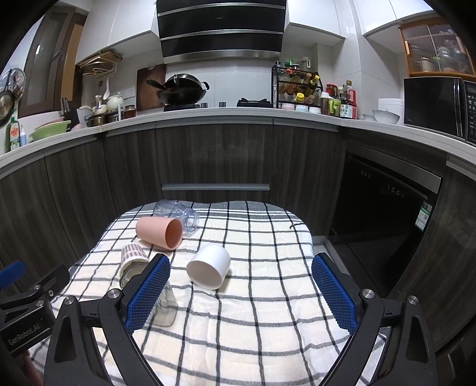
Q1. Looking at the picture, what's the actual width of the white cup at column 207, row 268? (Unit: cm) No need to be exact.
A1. 6 cm

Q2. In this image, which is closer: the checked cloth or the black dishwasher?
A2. the checked cloth

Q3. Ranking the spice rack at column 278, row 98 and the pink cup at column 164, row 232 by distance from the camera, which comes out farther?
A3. the spice rack

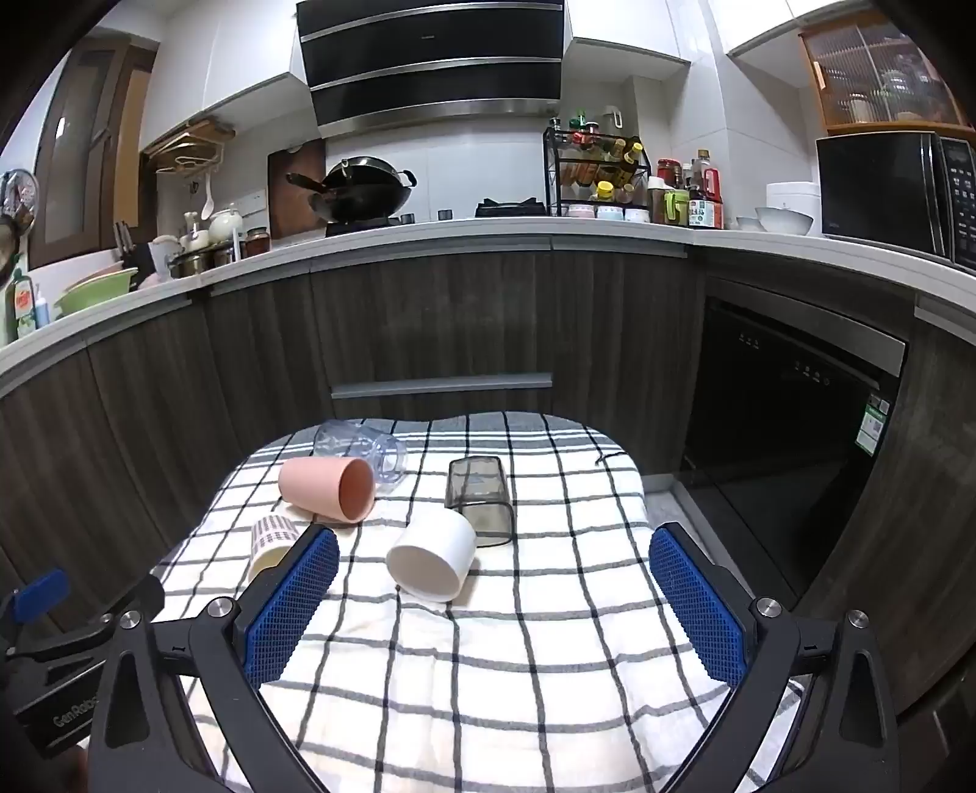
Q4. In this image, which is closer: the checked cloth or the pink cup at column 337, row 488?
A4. the checked cloth

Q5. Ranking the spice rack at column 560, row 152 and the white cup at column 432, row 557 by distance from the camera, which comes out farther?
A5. the spice rack

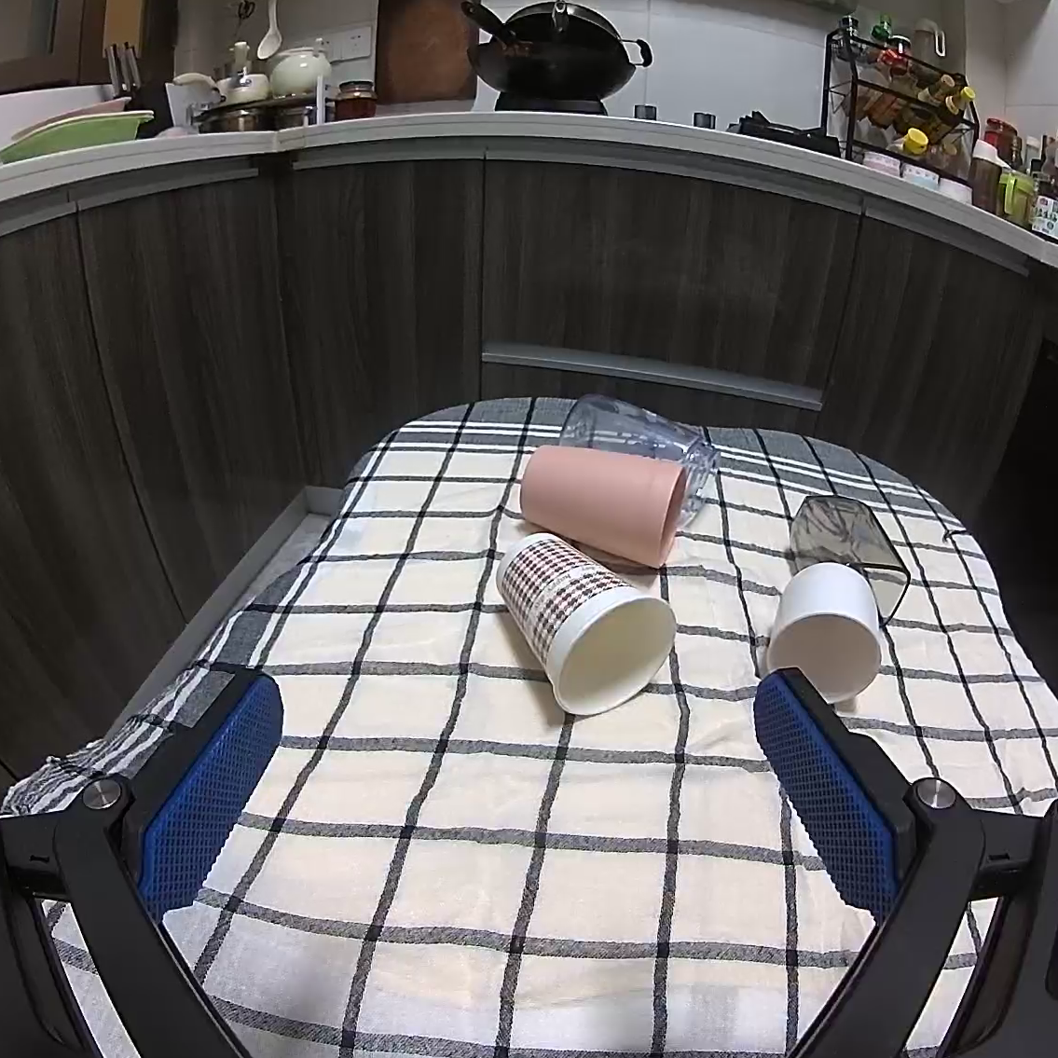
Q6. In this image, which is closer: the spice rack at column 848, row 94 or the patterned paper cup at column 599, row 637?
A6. the patterned paper cup

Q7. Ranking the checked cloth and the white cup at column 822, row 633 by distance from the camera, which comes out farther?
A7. the white cup

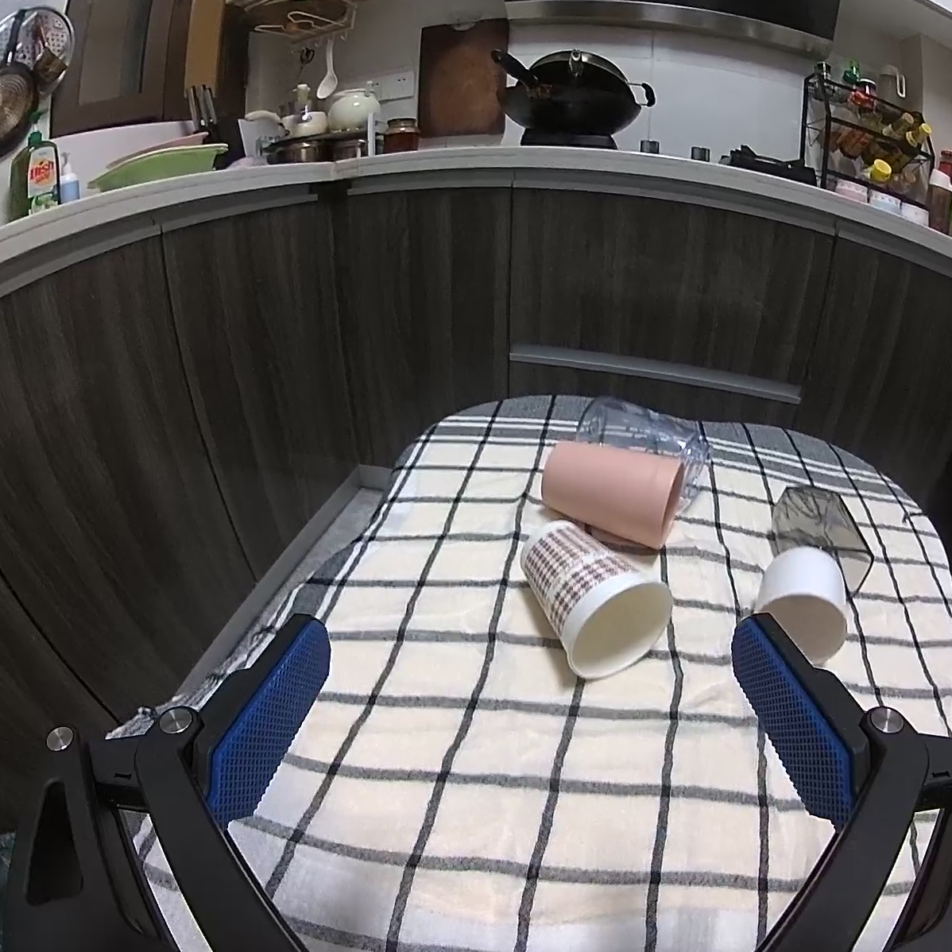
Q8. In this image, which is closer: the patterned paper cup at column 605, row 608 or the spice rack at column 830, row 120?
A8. the patterned paper cup

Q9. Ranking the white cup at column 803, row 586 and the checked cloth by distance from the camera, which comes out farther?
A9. the white cup

